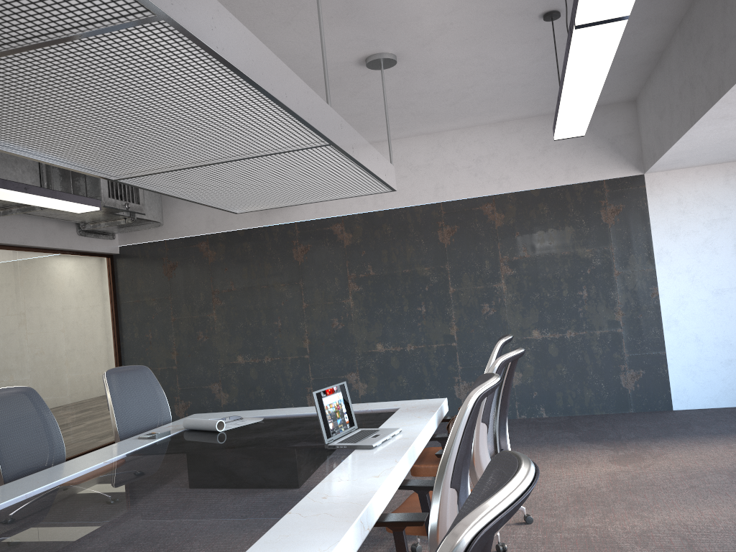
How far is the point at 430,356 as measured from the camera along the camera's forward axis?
739 cm

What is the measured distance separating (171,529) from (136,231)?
6828 mm

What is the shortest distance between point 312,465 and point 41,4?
201 cm

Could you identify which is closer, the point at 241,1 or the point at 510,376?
the point at 510,376

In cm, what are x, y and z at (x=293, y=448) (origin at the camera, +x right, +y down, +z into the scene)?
(-37, 87, 321)

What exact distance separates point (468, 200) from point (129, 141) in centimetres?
487

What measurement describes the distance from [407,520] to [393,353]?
17.1ft

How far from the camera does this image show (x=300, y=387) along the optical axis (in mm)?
7765

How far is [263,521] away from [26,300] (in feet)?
19.4

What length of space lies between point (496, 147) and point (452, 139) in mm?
512

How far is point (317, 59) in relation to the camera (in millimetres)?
4908

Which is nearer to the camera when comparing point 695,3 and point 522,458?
point 522,458

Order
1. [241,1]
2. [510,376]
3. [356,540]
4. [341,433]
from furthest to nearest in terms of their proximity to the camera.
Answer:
1. [241,1]
2. [341,433]
3. [510,376]
4. [356,540]

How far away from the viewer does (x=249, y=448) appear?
3.30 metres

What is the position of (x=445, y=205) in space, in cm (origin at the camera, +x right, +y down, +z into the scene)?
(90, -82, 739)

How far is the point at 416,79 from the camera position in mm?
5574

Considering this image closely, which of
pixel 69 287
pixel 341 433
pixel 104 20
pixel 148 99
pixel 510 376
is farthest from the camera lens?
pixel 69 287

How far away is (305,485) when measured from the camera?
98.2 inches

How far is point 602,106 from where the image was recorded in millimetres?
6999

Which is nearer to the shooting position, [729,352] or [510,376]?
[510,376]

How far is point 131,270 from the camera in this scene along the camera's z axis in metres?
8.37

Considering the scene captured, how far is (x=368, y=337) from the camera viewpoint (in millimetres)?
7578

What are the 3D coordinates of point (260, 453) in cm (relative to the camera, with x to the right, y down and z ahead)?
(-53, 88, 317)
